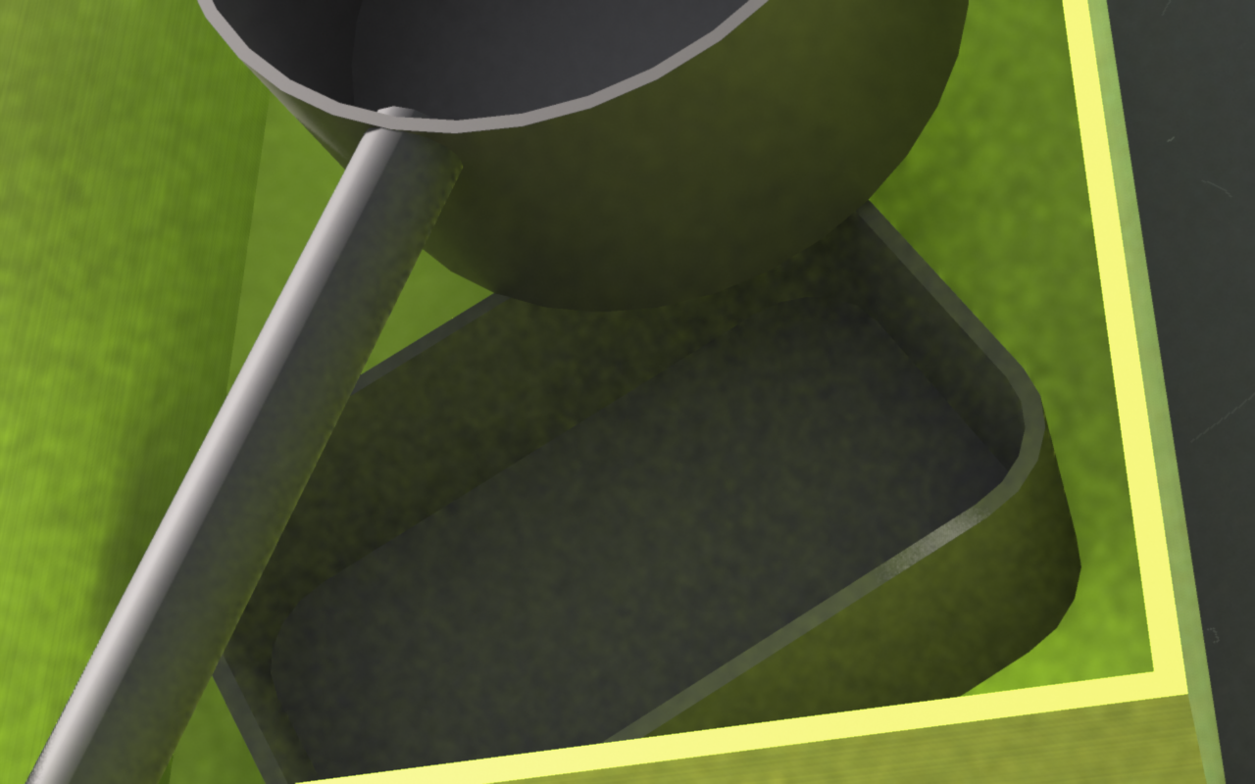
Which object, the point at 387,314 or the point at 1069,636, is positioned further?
the point at 1069,636

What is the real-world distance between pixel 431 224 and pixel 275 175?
23.3 cm

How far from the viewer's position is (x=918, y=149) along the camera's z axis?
0.658m

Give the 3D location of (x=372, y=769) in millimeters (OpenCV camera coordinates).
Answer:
(-62, 92, 584)

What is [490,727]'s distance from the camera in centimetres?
58.1

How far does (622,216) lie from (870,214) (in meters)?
0.071

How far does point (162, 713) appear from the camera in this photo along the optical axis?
443 millimetres

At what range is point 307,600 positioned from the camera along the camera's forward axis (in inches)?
24.44

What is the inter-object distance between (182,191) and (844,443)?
20.3cm

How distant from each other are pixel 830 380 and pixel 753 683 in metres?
0.126

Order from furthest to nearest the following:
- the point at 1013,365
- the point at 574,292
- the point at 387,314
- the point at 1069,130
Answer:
the point at 1069,130
the point at 574,292
the point at 1013,365
the point at 387,314

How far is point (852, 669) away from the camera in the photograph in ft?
1.722

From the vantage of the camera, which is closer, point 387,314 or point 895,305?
point 387,314

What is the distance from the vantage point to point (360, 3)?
2.078 ft

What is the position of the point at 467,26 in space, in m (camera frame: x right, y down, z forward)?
(-0.041, -0.094, 0.621)

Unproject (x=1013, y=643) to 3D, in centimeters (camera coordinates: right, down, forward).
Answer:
(8.8, 5.8, 54.9)

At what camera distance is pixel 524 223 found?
53.6 cm

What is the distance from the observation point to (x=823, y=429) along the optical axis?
60.6cm

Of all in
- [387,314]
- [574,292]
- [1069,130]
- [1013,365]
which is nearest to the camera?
[387,314]

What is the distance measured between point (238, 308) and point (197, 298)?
0.029 m

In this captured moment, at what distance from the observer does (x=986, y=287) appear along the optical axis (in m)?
0.622

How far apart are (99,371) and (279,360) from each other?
0.466 ft

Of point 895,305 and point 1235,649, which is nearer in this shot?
point 1235,649
